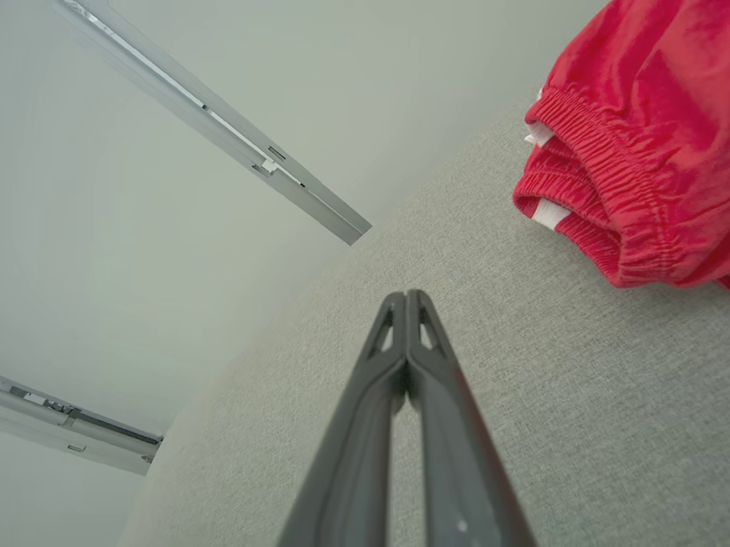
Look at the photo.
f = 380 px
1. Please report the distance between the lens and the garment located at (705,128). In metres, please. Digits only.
0.122
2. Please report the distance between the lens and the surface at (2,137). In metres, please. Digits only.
0.727
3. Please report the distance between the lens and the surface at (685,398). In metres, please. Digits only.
0.136
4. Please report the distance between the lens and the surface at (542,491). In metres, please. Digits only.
0.159
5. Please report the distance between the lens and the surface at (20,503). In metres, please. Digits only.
0.885
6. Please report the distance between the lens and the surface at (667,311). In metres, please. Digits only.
0.155
